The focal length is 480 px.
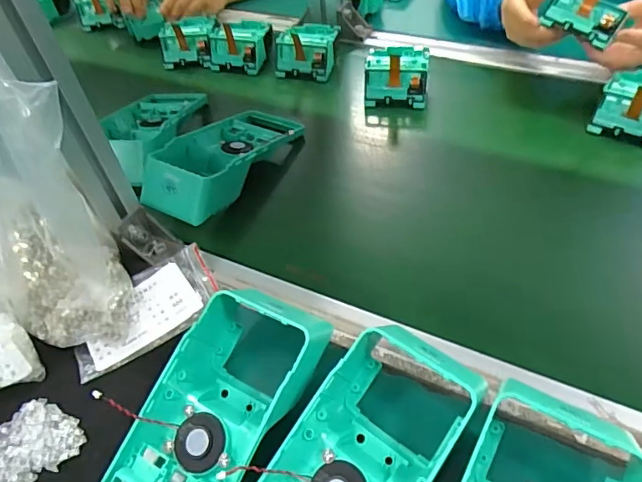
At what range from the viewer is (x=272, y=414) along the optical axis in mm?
293

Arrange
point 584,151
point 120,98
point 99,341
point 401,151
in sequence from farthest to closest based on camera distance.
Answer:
point 120,98 > point 401,151 > point 584,151 > point 99,341

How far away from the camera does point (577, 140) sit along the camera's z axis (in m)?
0.521

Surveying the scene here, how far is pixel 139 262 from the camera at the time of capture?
0.430 metres

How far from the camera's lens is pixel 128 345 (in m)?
0.372

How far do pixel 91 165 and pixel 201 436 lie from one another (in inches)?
8.96

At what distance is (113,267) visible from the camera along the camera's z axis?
0.405 meters

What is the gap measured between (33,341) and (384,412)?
0.887 feet

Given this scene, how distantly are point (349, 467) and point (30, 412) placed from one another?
0.231 metres

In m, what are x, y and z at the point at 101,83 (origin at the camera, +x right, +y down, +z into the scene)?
(-0.298, -0.214, 0.650)

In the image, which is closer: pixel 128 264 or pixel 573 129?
pixel 128 264

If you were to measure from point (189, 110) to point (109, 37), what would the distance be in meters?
0.360

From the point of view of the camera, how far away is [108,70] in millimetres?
673

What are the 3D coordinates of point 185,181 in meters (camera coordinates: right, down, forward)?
(-0.127, -0.056, 0.447)

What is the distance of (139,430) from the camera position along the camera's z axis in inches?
12.18

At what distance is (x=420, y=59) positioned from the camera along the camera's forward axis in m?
0.570

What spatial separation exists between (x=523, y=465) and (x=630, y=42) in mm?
460

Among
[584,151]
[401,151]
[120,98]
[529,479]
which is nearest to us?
[529,479]

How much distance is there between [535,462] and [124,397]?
289 millimetres

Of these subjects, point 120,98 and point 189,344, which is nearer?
point 189,344

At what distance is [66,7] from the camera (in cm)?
85.2

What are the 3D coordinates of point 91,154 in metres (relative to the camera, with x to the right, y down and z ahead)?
(-0.182, -0.069, 0.380)

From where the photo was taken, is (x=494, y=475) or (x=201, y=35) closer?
(x=494, y=475)
